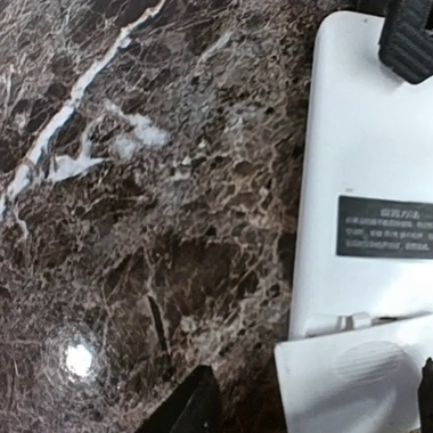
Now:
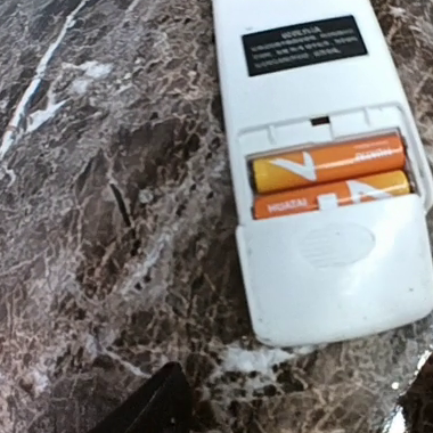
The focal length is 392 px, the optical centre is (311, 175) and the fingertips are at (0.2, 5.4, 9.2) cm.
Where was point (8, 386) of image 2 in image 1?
out of view
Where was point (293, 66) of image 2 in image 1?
[382, 256]
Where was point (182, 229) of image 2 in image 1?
[223, 371]
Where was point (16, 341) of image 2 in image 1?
[16, 415]
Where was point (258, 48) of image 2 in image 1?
[353, 220]
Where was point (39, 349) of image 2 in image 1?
[44, 431]
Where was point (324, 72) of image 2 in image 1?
[408, 270]
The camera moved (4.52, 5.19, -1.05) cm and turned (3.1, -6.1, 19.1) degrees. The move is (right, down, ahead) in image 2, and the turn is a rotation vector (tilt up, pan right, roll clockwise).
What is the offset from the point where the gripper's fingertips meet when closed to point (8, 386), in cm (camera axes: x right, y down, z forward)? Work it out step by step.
Match in image 1: out of view, so can't triangulate
Depth ≈ 9.2 cm
Right of the camera ≈ -10.4 cm
Down from the camera ≈ 7.3 cm
Offset = (right, down, depth) - fingertips = (-10.4, 7.3, 9.2) - (0.2, 5.4, 9.2) = (-10.6, 1.9, 0.0) cm
Would closing now pinch that exact spot? no
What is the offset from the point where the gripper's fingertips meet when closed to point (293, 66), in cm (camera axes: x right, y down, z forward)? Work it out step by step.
Match in image 1: (382, 256)
Lens distortion: small
Without the rotation = (382, 256) rotated by (-3.1, 6.1, -19.1) degrees = (454, 245)
Parallax in y = 245 - 66 = 179 px
Pixels from centre = 245 - 175 = 70 px
Depth = (focal length × move down - pixels from centre × move ahead) / parallax = (392 × 5.19 - 70 × (-1.05)) / 179 = (2034.48 - (-73.5)) / 179 = 2107.98 / 179 = 11.8 cm
Right of the camera = (x - centre x) × depth / focal length = (293 - 311) × 11.8 / 392 = -0.5 cm
Down from the camera = (y - centre y) × depth / focal length = (66 - 175) × 11.8 / 392 = -3.3 cm
Offset = (right, down, depth) - fingertips = (-0.5, -3.3, 11.8) - (0.2, 5.4, 9.2) = (-0.7, -8.7, 2.6) cm
Would closing now pinch that exact spot? no
